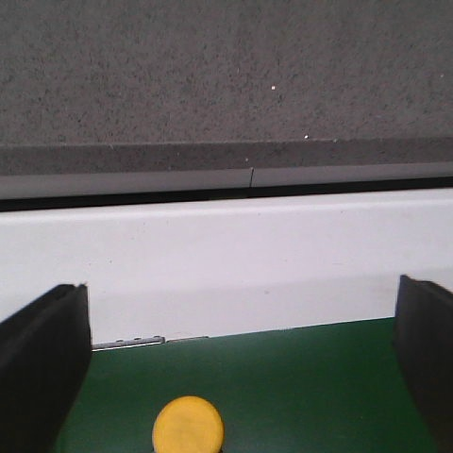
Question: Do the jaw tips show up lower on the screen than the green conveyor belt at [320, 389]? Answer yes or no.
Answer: No.

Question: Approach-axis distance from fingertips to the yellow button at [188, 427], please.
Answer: Approx. 129 mm.

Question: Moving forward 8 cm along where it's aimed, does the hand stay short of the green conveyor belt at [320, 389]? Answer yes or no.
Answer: Yes

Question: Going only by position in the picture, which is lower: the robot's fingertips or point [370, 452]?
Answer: In the picture, point [370, 452] appears lower than the robot's fingertips.

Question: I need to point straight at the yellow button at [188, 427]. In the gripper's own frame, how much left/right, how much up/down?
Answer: In the tool frame, pointing the fingers straight at the yellow button at [188, 427] calls for a shift of 32 mm left and 159 mm down.

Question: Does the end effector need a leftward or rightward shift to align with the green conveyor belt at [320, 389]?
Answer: That's right.

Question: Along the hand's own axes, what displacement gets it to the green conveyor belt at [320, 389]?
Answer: The gripper should go 60 mm right, 175 mm down and 179 mm forward.

